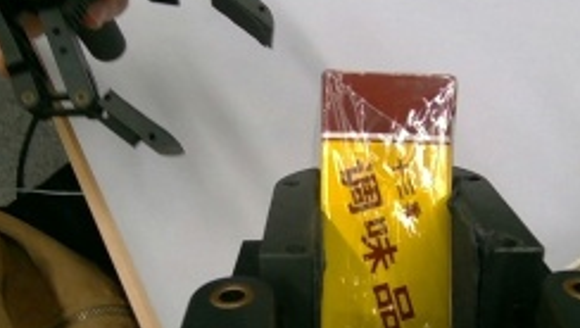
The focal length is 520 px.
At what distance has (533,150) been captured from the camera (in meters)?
0.35

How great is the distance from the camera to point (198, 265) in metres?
0.35

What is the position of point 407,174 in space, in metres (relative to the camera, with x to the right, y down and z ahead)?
(0.021, 0.002, 0.091)

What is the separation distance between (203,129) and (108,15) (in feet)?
0.40

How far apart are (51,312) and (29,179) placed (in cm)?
98.2

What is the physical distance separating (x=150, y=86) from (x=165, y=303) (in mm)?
173

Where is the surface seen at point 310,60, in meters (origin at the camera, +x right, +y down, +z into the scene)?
(0.017, -0.082, 0.410)

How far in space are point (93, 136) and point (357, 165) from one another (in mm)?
357

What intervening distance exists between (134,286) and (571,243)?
0.29 metres

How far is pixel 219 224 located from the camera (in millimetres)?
363

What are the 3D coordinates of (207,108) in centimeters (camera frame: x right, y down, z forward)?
(-6.2, -4.3, 40.5)

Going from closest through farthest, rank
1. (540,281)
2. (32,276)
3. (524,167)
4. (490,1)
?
(540,281)
(524,167)
(32,276)
(490,1)

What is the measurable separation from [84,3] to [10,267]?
8.15 inches

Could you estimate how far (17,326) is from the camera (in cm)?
34.0

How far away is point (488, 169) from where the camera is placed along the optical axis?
34.9 cm

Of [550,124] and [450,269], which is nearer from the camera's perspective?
[450,269]

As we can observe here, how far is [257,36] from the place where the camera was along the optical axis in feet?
0.88

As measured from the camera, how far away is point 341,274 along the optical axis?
9.0 cm

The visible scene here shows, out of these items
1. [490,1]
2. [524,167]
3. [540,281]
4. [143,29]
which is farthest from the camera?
[143,29]

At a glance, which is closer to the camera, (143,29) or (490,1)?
(490,1)

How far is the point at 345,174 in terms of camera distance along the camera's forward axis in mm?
92

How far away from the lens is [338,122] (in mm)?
92

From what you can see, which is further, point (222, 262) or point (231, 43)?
point (231, 43)
